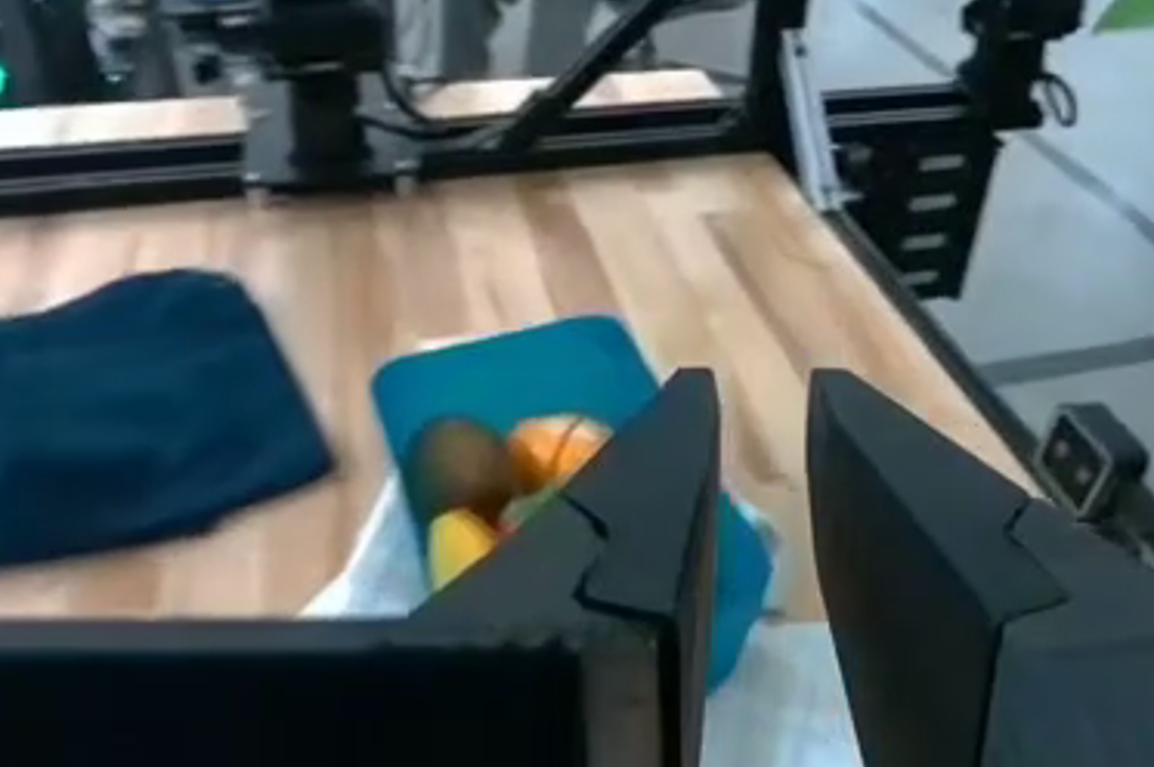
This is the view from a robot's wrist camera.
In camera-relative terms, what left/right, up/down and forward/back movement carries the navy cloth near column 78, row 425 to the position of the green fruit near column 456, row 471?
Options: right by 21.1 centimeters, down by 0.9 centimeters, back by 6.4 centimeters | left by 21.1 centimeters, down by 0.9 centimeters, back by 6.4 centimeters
right by 21.1 centimeters, down by 0.9 centimeters, back by 6.4 centimeters

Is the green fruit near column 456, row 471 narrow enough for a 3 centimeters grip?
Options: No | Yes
No

